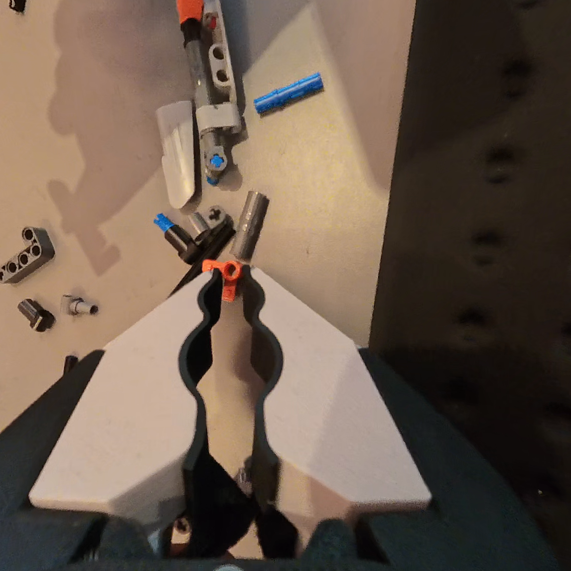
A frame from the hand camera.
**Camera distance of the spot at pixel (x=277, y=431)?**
0.073 m, roughly.

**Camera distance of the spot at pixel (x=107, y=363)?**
0.084 m, roughly.

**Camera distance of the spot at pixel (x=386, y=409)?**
0.081 m, roughly.

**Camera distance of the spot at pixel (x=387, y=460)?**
0.070 m, roughly.

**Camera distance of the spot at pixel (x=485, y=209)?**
0.119 m, roughly.

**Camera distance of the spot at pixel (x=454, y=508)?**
0.064 m, roughly.

